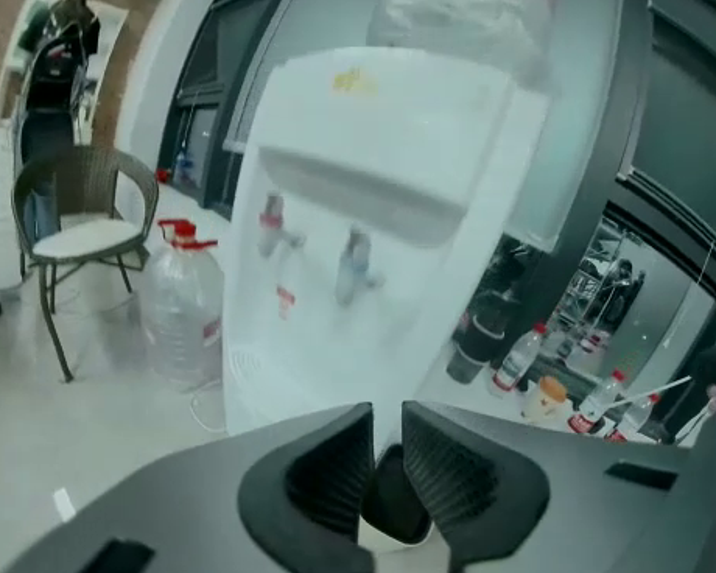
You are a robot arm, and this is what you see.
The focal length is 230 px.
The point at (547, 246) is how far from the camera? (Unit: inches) Approximately 24.1 in
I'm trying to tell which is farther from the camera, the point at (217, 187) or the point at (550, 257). The point at (217, 187)
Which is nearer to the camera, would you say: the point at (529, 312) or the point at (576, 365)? The point at (529, 312)
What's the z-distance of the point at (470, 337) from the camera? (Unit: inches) Approximately 21.0 in
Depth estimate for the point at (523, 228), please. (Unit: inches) Approximately 26.4 in
